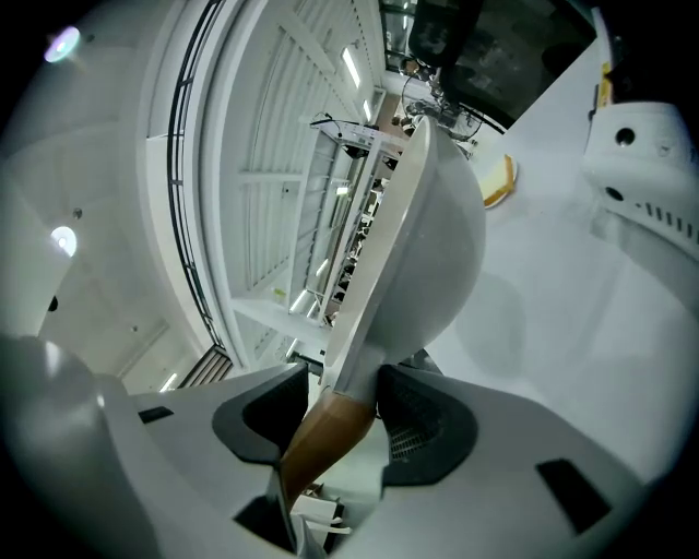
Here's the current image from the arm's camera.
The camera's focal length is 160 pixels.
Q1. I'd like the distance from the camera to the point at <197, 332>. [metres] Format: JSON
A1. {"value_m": 2.85}

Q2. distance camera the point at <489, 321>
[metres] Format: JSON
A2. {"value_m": 0.24}

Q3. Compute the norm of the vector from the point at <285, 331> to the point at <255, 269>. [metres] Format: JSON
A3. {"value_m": 1.41}

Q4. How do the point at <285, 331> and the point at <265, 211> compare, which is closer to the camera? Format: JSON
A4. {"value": "point at <285, 331>"}

